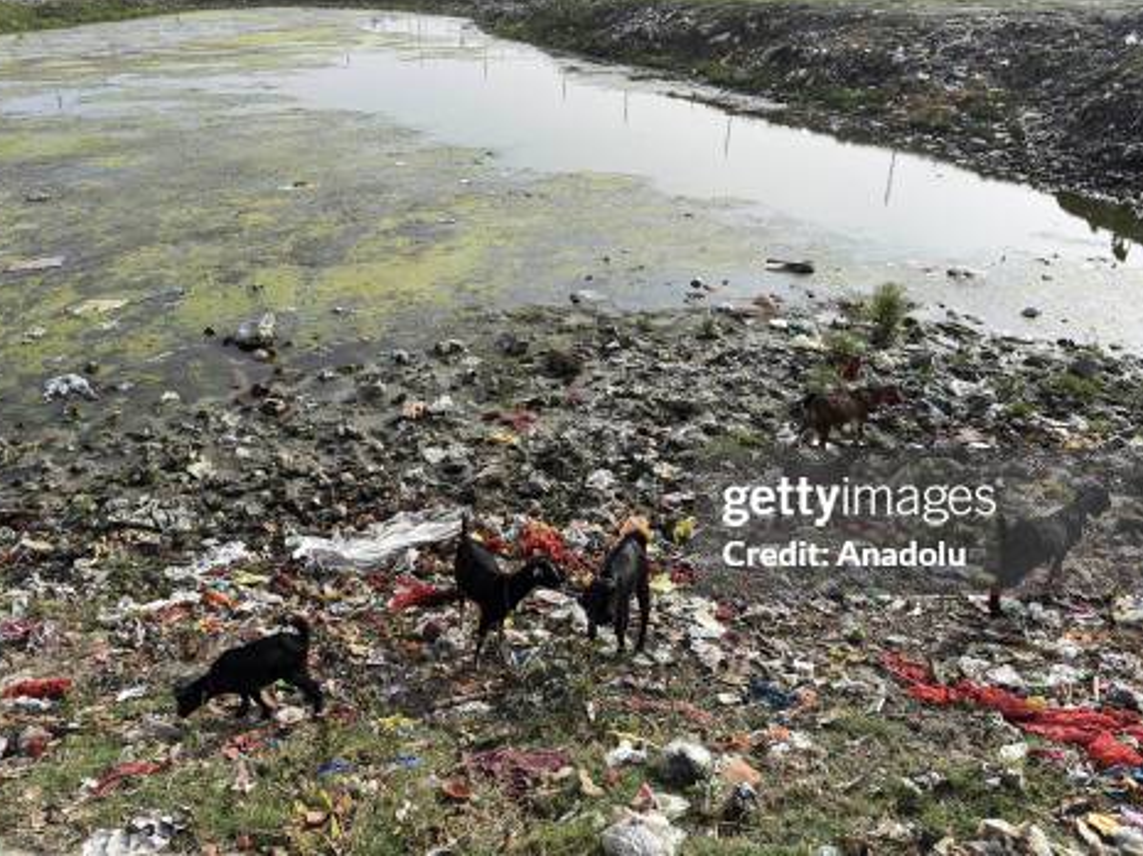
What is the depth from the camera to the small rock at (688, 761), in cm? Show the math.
Edges: (657, 764), (713, 763)
True span parallel to the image plane ≈ 27.5 cm
Apparent span = √((713 − 657)² + (764 − 763)²) = 56 px
Focal length ≈ 880 px
Depth = focal length × true span ÷ apparent span = 880 × 27.5 ÷ 56 = 432.1 cm
